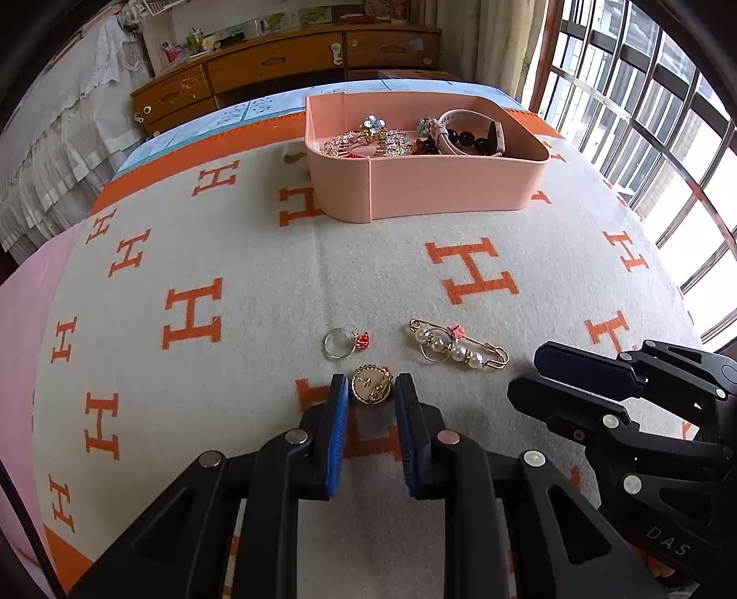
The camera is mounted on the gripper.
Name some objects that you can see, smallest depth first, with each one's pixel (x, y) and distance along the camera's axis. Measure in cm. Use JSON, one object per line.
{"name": "pearl safety pin brooch", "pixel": [452, 342], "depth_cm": 13.3}
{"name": "ring with red gem", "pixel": [340, 343], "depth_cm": 14.0}
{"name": "pink storage box", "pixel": [356, 190], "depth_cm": 15.5}
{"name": "pink watch", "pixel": [455, 120], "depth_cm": 20.2}
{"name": "black bead bracelet", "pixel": [466, 139], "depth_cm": 20.9}
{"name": "silver rhinestone jewelry", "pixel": [423, 128], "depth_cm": 22.3}

